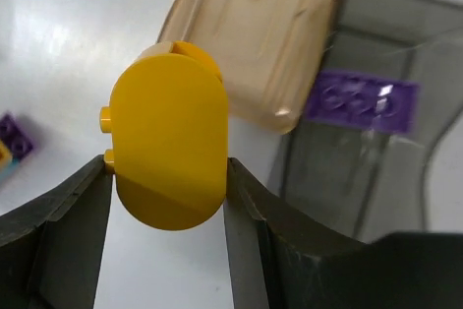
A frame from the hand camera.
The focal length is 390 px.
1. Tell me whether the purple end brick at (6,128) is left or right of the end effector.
Left
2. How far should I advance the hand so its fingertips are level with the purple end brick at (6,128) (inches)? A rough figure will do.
3 inches
